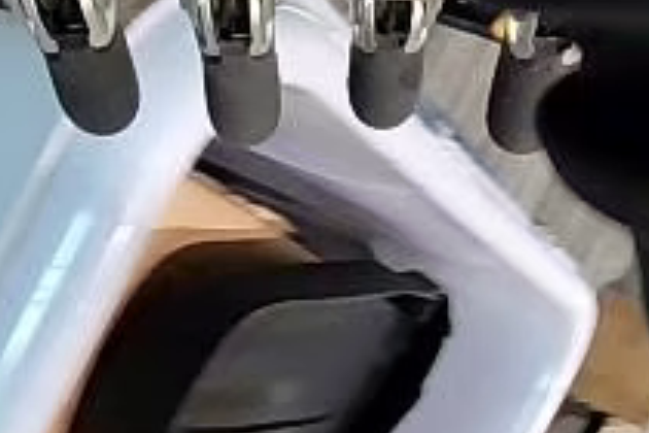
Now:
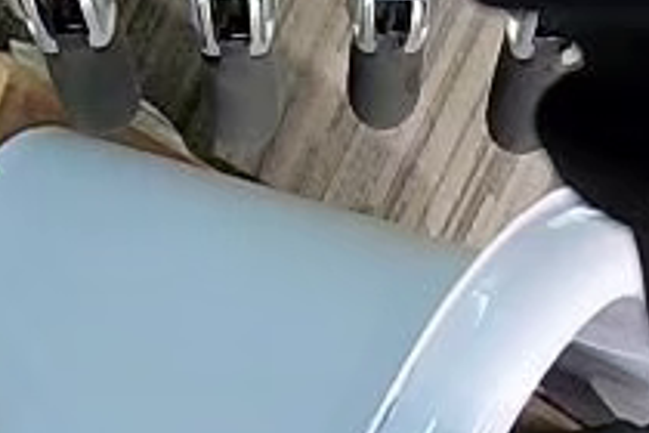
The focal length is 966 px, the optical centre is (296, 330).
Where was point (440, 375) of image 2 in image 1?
[91, 158]
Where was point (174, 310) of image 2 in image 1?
out of view
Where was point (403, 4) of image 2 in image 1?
on the gripper
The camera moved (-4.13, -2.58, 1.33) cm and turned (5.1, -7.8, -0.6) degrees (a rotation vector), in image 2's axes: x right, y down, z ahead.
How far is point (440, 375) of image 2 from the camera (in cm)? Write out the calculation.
In image 1: (91, 158)
Lens distortion: small
Corrected for the turn = (91, 158) rotated by (-5.1, 7.8, 0.6) degrees = (228, 247)
Shift in x = 228 - 440 = -212 px
Pixels from centre = 228 - 296 = -68 px
Depth = (focal length * move right - pixels from centre * move ahead) / shift = (966 * (-4.13) - (-68) * 1.33) / (-212) = (-3989.58 - (-90.44)) / (-212) = -3899.14 / (-212) = 18.4 cm
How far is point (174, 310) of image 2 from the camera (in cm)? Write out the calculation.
In image 1: out of view, so can't triangulate
Depth ~ 26.3 cm
